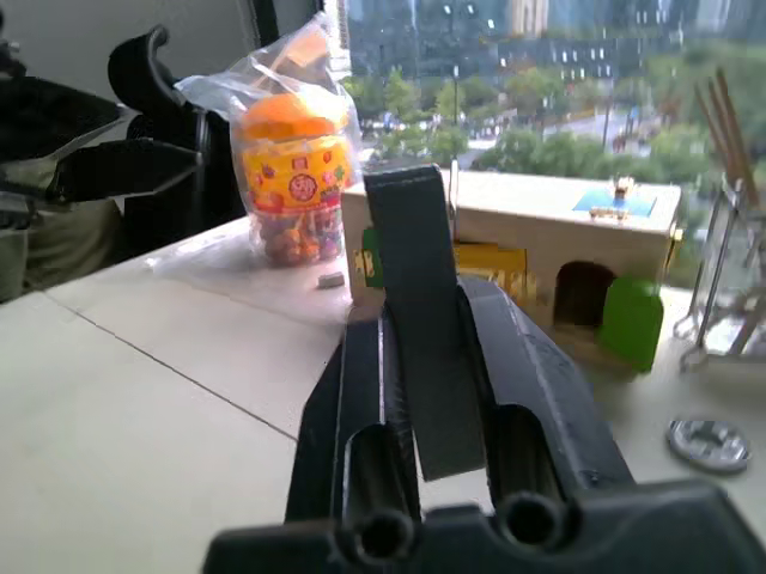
Operator: Width across the lid at (309, 113), please. Give it in cm. Leave out the unit.
Robot: 5.1
Operator: The lid at (309, 113): how long in cm? Leave out the unit.
Robot: 12.4
Operator: The lid at (309, 113) is how far from the camera in cm? Leave out the unit.
Robot: 54.2
